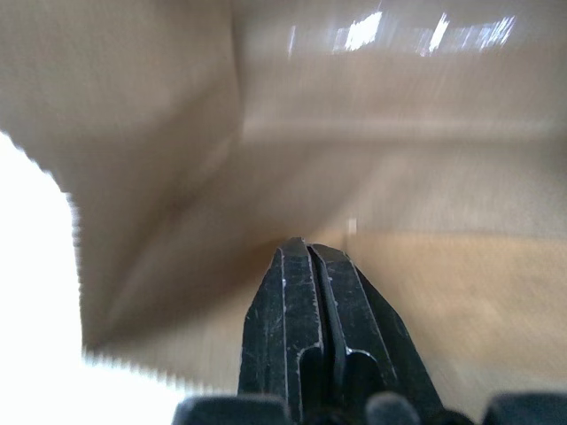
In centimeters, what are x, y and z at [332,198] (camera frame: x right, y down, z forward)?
(1.8, -0.5, 11.9)

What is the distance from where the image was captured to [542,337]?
0.083 meters

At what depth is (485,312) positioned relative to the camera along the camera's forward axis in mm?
88

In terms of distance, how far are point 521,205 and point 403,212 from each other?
0.114 ft

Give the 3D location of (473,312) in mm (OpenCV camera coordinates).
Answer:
(49, 25, 88)

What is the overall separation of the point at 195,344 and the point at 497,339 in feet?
0.238

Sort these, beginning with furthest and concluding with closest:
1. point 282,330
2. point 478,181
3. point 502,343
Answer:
point 478,181 > point 502,343 > point 282,330

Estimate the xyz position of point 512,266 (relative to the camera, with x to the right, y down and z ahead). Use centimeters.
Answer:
(6.3, 1.4, 9.4)

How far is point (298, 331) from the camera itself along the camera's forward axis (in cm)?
6.1

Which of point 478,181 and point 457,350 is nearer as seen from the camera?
point 457,350

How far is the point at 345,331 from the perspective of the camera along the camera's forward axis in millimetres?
61

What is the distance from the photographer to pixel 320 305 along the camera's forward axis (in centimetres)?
6.7

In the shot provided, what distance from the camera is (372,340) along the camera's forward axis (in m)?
0.060

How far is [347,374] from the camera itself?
0.060 metres

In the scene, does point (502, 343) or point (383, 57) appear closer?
point (502, 343)

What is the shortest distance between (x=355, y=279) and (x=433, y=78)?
0.326 feet

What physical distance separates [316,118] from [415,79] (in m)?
0.041

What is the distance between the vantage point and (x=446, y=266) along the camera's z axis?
97 mm

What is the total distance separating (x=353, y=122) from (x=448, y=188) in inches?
1.86

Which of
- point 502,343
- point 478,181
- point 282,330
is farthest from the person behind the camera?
point 478,181

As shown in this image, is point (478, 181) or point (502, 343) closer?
point (502, 343)

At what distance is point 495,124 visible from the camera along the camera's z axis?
129mm

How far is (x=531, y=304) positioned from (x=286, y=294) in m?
0.066
